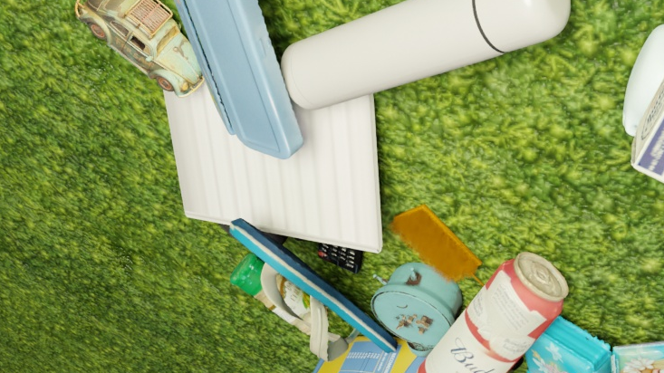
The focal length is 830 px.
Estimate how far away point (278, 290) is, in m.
0.909
